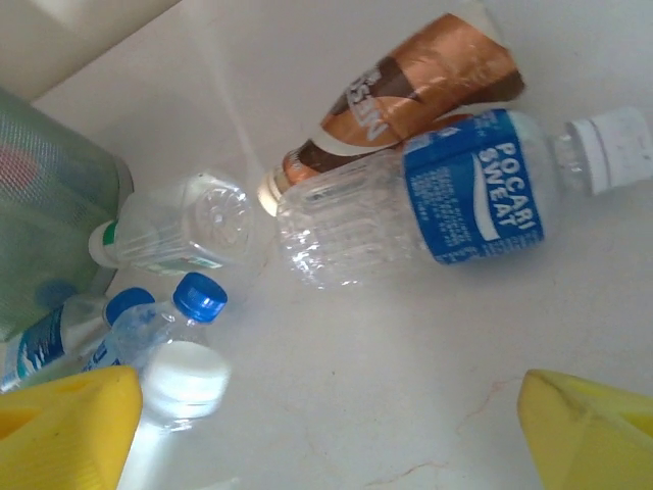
[request] After mirroring the image top-to-bottom, on which side of the gripper, left or right, would the white bottle near x=484, y=181 sit?
A. left B. right
[reply] B
[request] Which direction would be a mistaken instruction for sliding from the white cap near x=615, y=140 over to the brown bottle near x=454, y=65 in this image, right or left?
A. left B. right
[reply] B
[request] Stitching this image onto the left end of a panorama, would the white bottle near x=484, y=181 sit nearer the stitch line than the far edge?
A. no B. yes
[reply] B
[request] To approach the white cap near x=615, y=140 from its side facing away from the gripper, should you come in from the left or right, in the camera's view?
A. left B. right
[reply] B
[request] Is 'go left' good advice for getting the gripper to the brown bottle near x=454, y=65, judging by the camera view?
A. no B. yes
[reply] A
